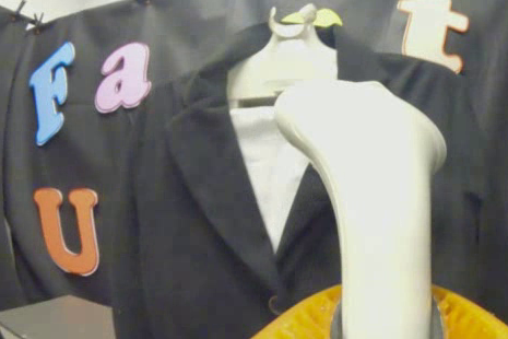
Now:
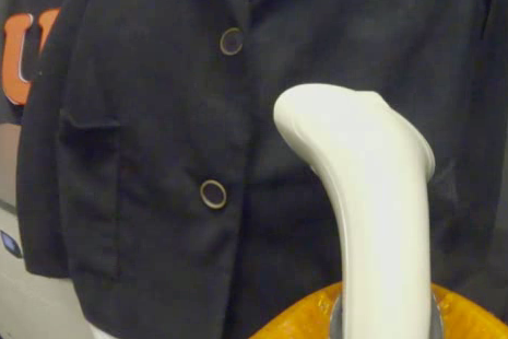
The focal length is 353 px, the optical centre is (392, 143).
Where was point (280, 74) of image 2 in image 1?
hidden
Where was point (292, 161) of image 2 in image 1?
out of view
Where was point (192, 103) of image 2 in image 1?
out of view
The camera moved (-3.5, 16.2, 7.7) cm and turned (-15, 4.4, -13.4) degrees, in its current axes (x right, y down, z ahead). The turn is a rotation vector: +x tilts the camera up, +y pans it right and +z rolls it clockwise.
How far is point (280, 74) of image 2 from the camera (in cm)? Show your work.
Same point in image 1: hidden, so can't triangulate
Depth by eye ~ 24.9 cm
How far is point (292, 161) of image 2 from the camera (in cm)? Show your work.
Same point in image 1: out of view, so can't triangulate
Depth by eye ~ 24.0 cm
